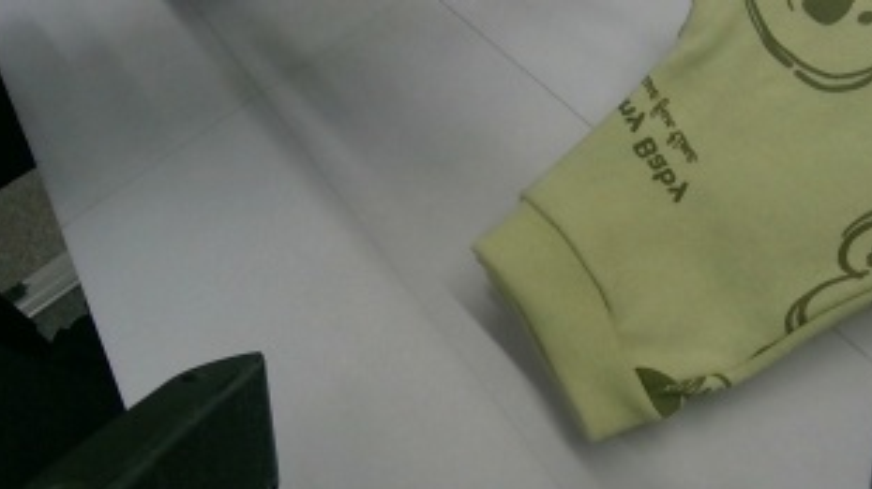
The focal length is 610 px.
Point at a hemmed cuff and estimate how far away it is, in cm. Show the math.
Location: (541, 276)
Endpoints: (507, 222), (631, 426)
Size in the image = √((631 - 507)² + (426 - 222)²) = 239 px
Physical size ≈ 6.7 cm
Distance = focal length × physical size / size in the image = 610 × 6.7 / 239 = 17.1 cm
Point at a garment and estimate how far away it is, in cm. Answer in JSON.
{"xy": [839, 133], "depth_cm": 17.6}
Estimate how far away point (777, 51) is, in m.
0.187
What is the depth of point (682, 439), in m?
0.175
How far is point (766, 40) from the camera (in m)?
0.188
